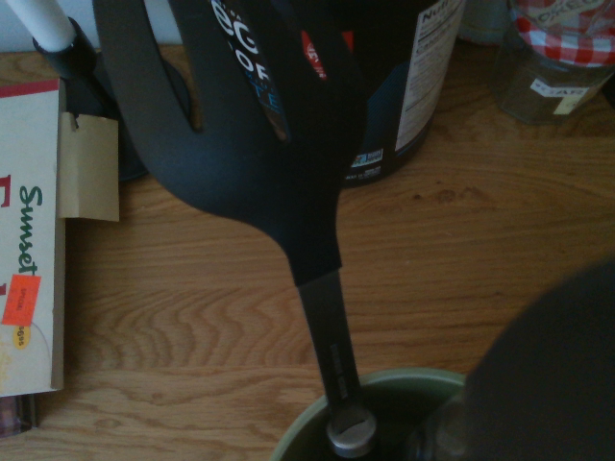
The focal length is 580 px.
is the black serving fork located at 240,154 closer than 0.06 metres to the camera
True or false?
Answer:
False
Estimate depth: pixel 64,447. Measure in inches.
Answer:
It's 13.6 inches away.
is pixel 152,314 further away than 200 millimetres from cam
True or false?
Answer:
True
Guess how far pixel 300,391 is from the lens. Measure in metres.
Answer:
The depth is 0.348 metres.
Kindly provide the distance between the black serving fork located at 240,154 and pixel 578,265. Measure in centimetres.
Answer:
Looks like 29.2 centimetres.
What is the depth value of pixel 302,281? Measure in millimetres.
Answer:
About 168 millimetres.
